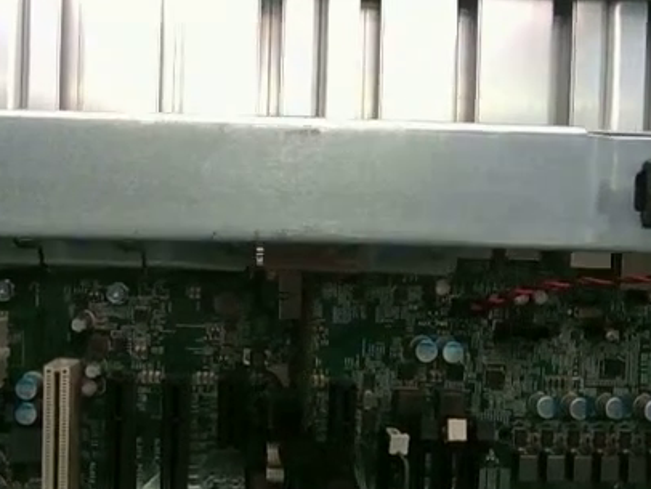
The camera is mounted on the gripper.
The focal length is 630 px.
**Question:** please estimate depth for pixel 539,441
Measure in cm.
**Answer:** 24.2 cm

**Question:** Determine the distance from pixel 408,356 to pixel 536,48. Measure in cm.
**Answer:** 13.5 cm

**Question:** How far is pixel 630,189 from me, looking through this camera? Measure in cm.
**Answer:** 9.0 cm

**Question:** Report the depth value at pixel 536,48. Measure in cm.
**Answer:** 26.4 cm

**Question:** I'd like the distance from the camera to pixel 539,64. Measure in cm.
**Answer:** 26.4 cm

